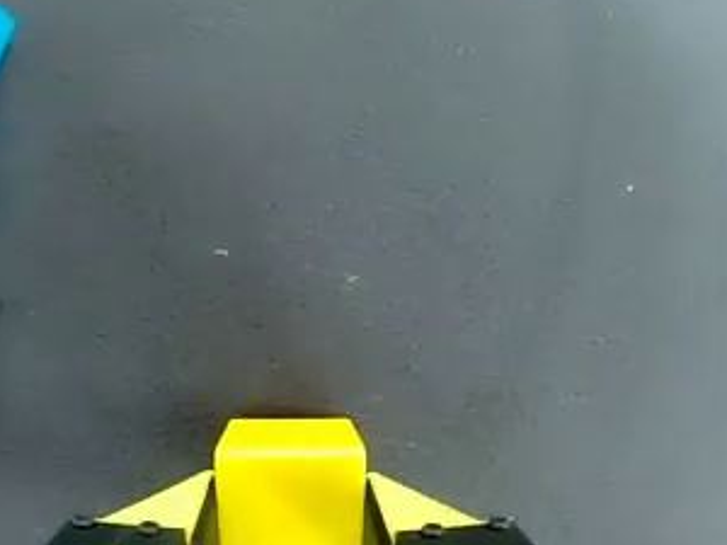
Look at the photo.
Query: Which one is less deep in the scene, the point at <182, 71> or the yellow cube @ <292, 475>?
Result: yellow cube @ <292, 475>
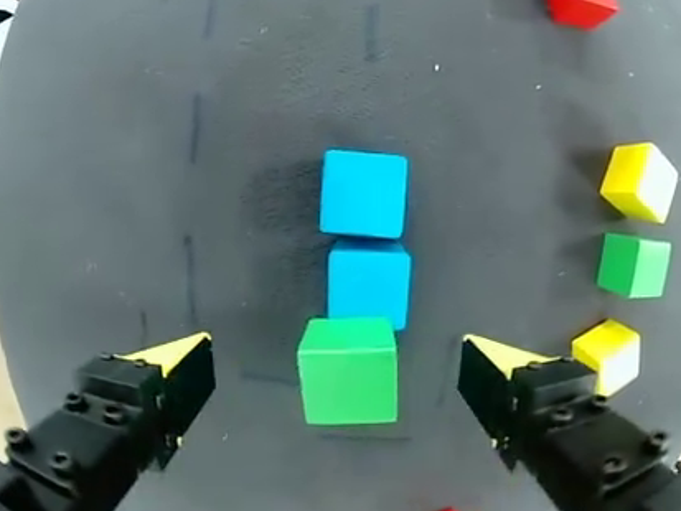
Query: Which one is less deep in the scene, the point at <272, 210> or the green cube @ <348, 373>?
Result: green cube @ <348, 373>
